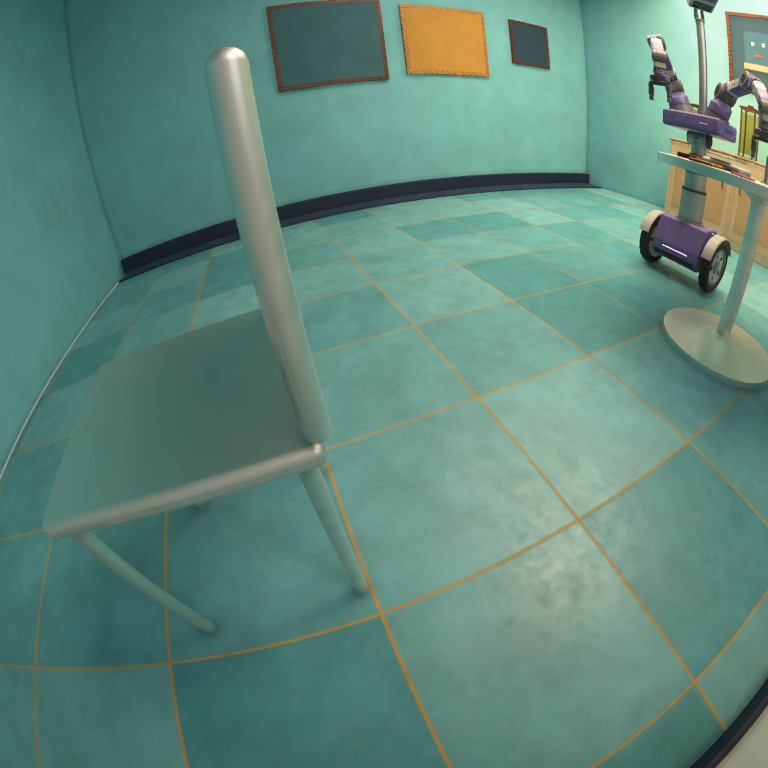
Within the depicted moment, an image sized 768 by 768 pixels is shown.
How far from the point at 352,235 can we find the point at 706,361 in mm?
2441

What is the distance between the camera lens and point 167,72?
219.3cm

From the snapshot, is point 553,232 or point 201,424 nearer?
point 201,424

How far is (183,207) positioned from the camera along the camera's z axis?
3.066 meters

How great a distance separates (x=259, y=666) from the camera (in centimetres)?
57.5

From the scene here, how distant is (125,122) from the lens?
2.316m

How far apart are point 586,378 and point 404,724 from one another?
1133 millimetres

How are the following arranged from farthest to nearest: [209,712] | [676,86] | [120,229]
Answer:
[120,229] → [676,86] → [209,712]

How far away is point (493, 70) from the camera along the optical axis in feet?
10.267

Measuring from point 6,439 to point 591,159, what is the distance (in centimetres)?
663.8

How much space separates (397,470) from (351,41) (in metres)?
3.975

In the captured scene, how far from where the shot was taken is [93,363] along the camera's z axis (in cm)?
167.1

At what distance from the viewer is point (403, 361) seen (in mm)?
1329

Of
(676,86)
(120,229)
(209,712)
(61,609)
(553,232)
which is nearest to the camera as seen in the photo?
(209,712)

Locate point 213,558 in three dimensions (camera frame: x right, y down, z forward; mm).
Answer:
(-420, 430, 782)

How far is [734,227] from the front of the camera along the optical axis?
2.088 m

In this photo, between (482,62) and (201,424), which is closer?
(201,424)

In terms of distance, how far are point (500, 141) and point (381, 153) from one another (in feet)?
5.104

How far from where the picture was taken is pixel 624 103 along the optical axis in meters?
3.082

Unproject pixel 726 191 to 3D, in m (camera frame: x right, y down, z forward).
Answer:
(3.102, -1.744, 2.017)

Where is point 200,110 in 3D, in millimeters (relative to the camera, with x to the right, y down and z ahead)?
(-1744, -2600, 2564)

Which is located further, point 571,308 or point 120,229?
point 120,229

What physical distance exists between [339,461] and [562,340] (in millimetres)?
961
